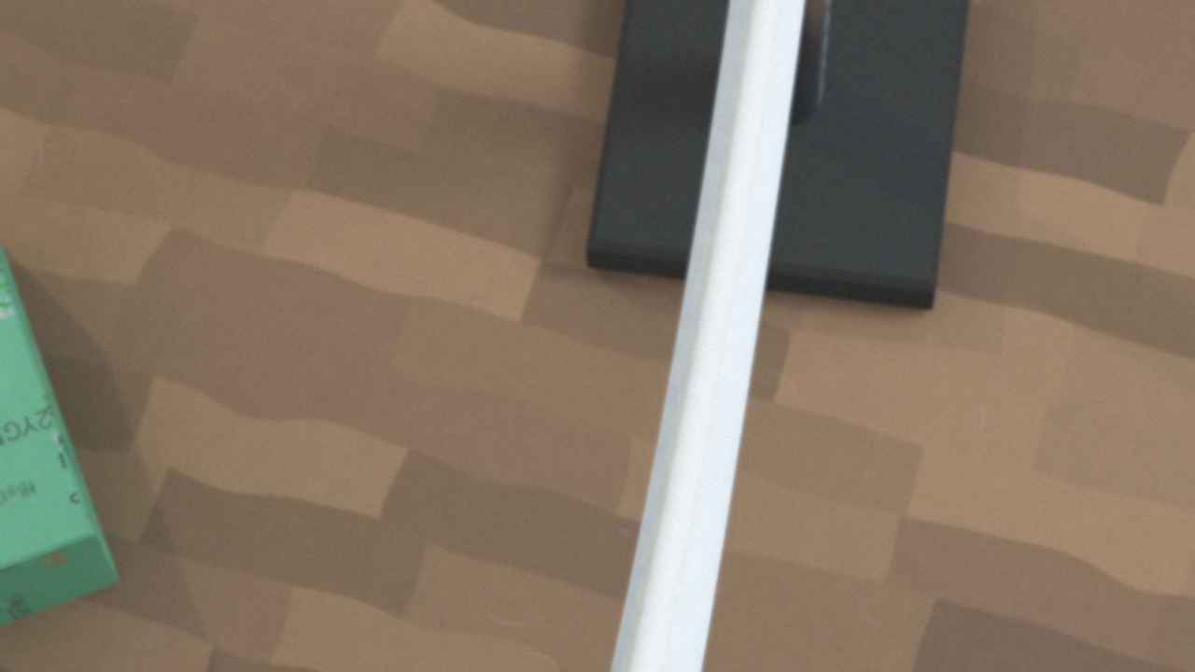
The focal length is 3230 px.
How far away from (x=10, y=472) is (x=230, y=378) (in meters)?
0.067

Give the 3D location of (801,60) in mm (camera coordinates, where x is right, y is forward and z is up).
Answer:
(47, 748, 64)

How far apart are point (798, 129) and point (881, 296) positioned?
4.6cm

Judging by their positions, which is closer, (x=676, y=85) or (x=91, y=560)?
(x=91, y=560)

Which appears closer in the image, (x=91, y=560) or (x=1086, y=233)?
(x=91, y=560)

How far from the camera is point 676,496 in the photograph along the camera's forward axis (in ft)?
1.639

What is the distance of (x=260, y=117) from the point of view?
2.626 ft

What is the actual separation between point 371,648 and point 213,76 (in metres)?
0.155

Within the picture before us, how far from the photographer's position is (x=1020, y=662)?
74.2 centimetres

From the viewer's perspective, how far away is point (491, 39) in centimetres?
80.7

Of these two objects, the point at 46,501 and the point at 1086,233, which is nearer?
the point at 46,501

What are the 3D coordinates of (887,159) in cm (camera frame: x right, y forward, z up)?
(7.0, 77.5, 4.2)

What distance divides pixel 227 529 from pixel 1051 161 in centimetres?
21.9

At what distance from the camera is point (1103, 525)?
75.4 centimetres

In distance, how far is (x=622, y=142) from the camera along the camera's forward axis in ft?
2.555

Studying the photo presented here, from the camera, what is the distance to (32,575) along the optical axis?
730 millimetres

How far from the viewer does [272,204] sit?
31.15 inches

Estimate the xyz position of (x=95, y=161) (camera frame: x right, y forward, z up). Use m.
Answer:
(-0.124, 0.797, 0.043)

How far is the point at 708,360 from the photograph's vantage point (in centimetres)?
53.1

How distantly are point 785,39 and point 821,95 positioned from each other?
177 mm

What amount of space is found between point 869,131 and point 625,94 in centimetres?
6.0
